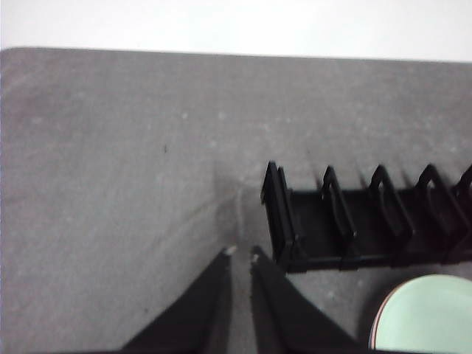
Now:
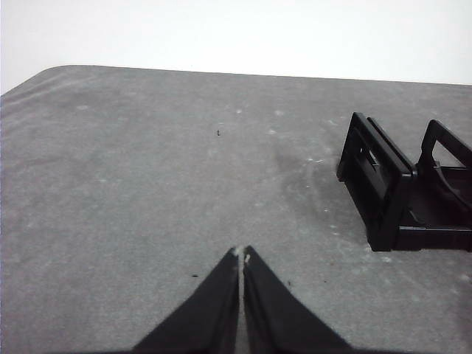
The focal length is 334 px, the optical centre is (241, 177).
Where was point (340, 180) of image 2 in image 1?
[262, 203]
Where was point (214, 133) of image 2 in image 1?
[161, 149]
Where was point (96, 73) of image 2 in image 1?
[42, 61]
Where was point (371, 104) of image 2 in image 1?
[306, 97]
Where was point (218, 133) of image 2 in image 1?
[165, 150]
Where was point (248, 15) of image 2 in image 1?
out of view
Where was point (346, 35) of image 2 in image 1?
[291, 16]
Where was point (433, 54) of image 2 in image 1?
[373, 33]
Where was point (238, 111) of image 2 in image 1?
[184, 116]
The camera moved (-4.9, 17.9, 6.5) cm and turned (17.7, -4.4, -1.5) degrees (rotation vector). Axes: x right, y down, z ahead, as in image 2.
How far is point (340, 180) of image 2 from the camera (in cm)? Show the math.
In image 1: (262, 203)
Lens distortion: small
Corrected for the turn = (262, 203) rotated by (-17.7, 4.4, 1.5) degrees = (289, 315)
Parallax in y = 315 - 180 = 135 px
Pixels from centre = 315 - 177 = 138 px
Depth = (focal length * move down - pixels from centre * move ahead) / parallax = (334 * 17.9 - 138 * 6.5) / 135 = (5978.6 - 897) / 135 = 5081.6 / 135 = 37.6 cm
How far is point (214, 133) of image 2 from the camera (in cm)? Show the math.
In image 1: (161, 149)
Lens distortion: small
Corrected for the turn = (161, 149) rotated by (-17.7, 4.4, 1.5) degrees = (186, 251)
Parallax in y = 251 - 133 = 118 px
Pixels from centre = 251 - 177 = 74 px
Depth = (focal length * move down - pixels from centre * move ahead) / parallax = (334 * 17.9 - 74 * 6.5) / 118 = (5978.6 - 481) / 118 = 5497.6 / 118 = 46.6 cm
